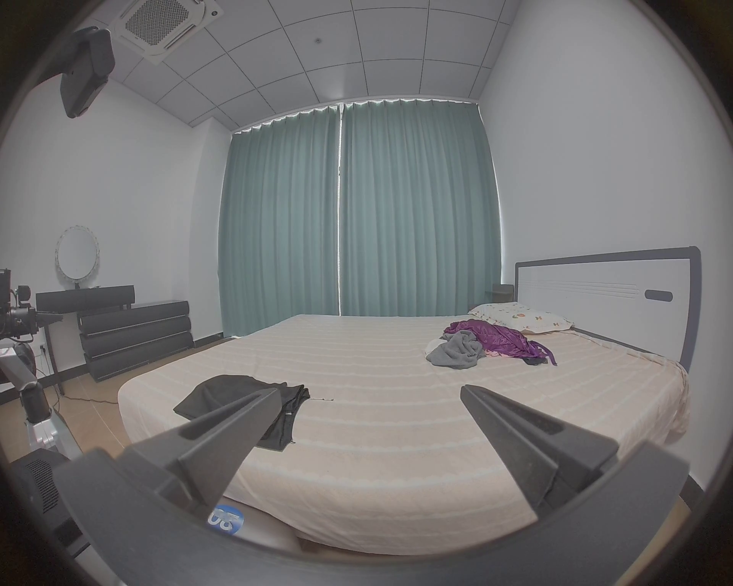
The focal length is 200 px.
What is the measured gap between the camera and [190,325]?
5.780ft

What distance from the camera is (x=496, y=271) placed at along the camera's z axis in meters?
1.829

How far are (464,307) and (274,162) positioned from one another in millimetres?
2757

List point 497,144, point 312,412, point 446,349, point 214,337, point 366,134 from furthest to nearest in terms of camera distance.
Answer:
point 214,337 > point 366,134 > point 497,144 > point 446,349 > point 312,412

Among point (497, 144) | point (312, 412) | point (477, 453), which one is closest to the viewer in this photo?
point (477, 453)

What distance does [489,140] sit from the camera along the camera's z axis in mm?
1643

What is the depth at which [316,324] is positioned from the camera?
4.626ft

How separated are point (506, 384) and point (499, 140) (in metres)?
2.268

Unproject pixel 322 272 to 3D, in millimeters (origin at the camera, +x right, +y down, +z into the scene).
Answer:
(-456, -210, 2038)

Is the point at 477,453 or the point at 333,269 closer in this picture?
the point at 477,453

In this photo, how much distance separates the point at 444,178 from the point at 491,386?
78.99 inches

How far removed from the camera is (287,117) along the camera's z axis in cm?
192.9

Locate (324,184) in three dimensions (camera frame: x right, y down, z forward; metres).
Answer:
(-0.449, -1.173, 1.947)

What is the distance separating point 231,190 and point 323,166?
1.296 meters

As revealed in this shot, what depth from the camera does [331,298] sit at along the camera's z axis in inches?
80.52

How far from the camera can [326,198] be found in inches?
77.14

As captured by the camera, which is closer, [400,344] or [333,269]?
[400,344]

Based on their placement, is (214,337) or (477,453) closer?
(477,453)

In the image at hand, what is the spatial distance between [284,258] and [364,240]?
2.978ft

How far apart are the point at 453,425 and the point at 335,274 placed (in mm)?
1799

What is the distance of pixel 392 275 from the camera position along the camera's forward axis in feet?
6.420

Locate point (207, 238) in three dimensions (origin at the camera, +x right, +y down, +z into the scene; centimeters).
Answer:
(-194.4, -66.5, 196.9)

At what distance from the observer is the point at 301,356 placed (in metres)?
0.778
